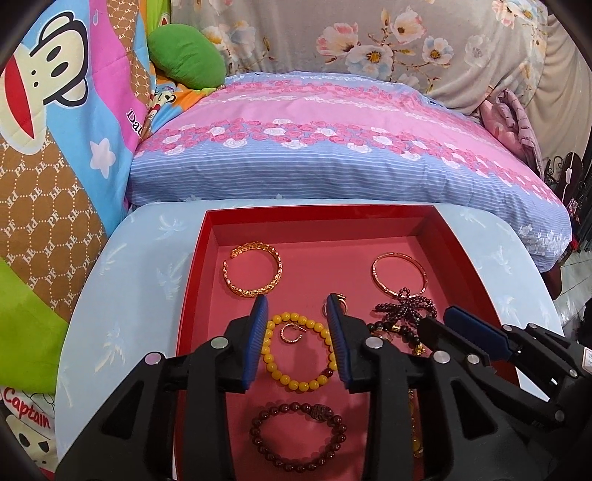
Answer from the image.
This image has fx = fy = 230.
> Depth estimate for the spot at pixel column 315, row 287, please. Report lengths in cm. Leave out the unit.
20.3
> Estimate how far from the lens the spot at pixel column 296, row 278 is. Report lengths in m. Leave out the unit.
0.209
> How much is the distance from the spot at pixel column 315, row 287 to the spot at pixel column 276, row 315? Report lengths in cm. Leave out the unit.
4.6
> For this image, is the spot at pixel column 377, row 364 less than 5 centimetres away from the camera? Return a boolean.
false
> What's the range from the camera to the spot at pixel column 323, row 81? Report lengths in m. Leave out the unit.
0.718
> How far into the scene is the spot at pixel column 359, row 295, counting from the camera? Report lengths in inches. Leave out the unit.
7.8
